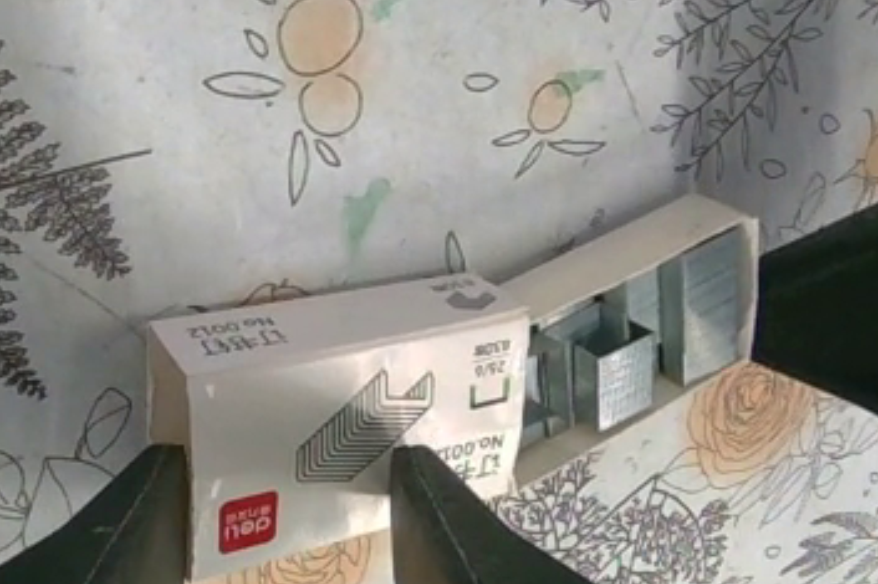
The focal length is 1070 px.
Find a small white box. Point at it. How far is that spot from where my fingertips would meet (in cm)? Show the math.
Where the fingertips would meet: at (292, 454), depth ~ 14.9 cm
Small white box: at (299, 383), depth ~ 13.9 cm
Forward = object depth - fingertip depth = 13.9 - 14.9 = -1.0 cm
Right of the fingertips ~ 0.1 cm
Down from the fingertips ~ -1.0 cm
Distance = sqrt(forward**2 + right**2 + down**2) = sqrt((-1.0)**2 + 0.1**2 + (-1.0)**2) = 1.4 cm
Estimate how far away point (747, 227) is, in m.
0.179
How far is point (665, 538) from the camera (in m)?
0.219
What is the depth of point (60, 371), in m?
0.141
